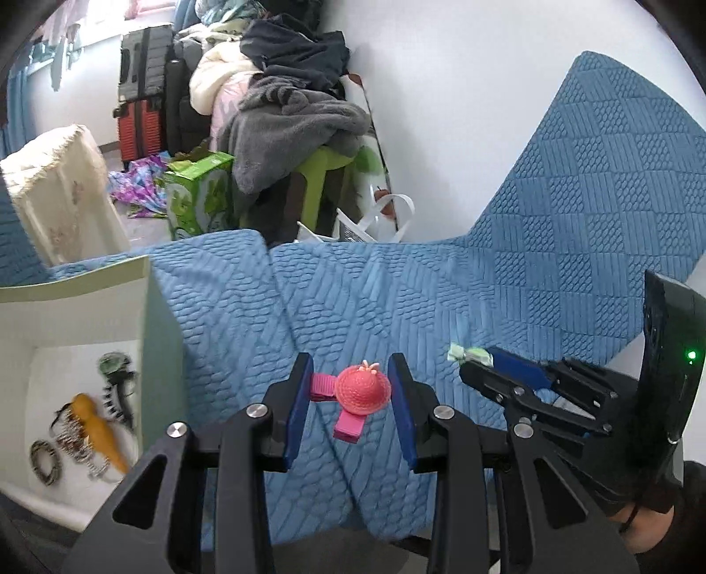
- Is the spot at pixel x=385, y=134 located more distant from the camera compared to the spot at pixel x=433, y=134?
- Yep.
- Distance, the spot at pixel x=197, y=315 to the spot at pixel x=469, y=103?
- 65.5 cm.
- Checking: how far is the spot at pixel x=197, y=315 from my camera right now?
- 24.6 cm.
- So how far away from us is the spot at pixel x=186, y=260 in this picture?
- 28.9 cm.
